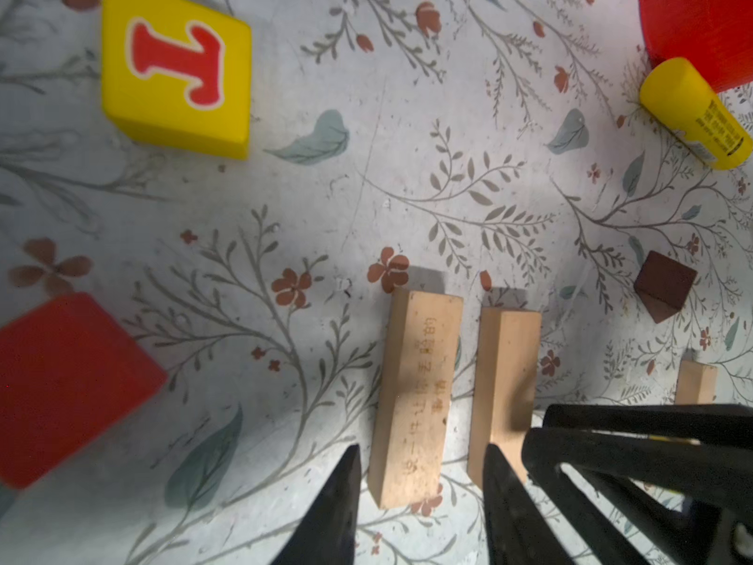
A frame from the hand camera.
How does the arm need to move the fingertips, in the gripper frame, to reach the yellow printed tube? 5.8 inches to the right, 3.7 inches up and 5.5 inches forward
How does the arm need to move the fingertips, in the gripper frame, to reach the red cube at pixel column 61, row 373? 3.2 inches to the left, 1.5 inches up and 0.2 inches back
